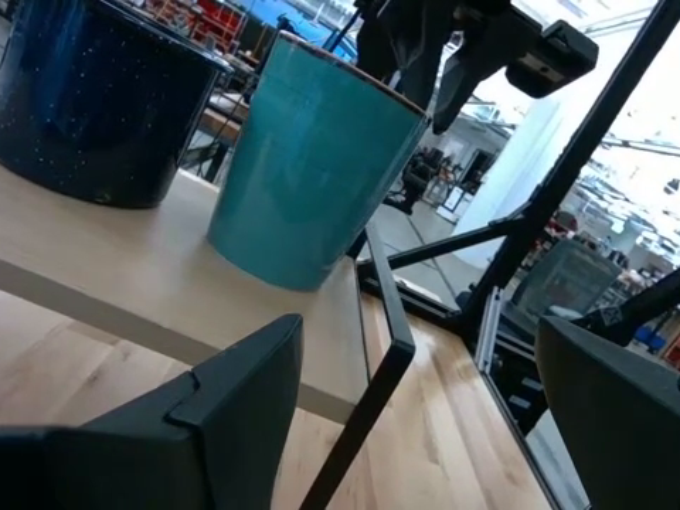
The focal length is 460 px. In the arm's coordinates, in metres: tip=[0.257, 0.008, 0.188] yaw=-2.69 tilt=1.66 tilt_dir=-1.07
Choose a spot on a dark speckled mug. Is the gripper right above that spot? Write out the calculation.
Dark speckled mug: pixel (95, 92)
Going straight down, the gripper lands: below the picture
Error right in the picture ≈ -0.158 m
Error up in the picture ≈ 0.118 m
Picture right, in the arm's axes = (cos(yaw), sin(yaw)) = (cos(-2.69), sin(-2.69)) = (-0.900, -0.436)
Picture up, in the arm's axes = (-sin(yaw), cos(yaw)) = (0.436, -0.900)
Move = error right * picture right + error up * picture up = -0.158 * (-0.900, -0.436) + 0.118 * (0.436, -0.900) = (0.194, -0.037) m
New position = tip + move = (0.257, 0.008) + (0.194, -0.037) = (0.451, -0.029) m
Length of the move = sqrt(0.194^2 + (-0.037)^2) = 0.197 m
Lined up (within 0.02 m)? 0.197 >= 0.02, so no
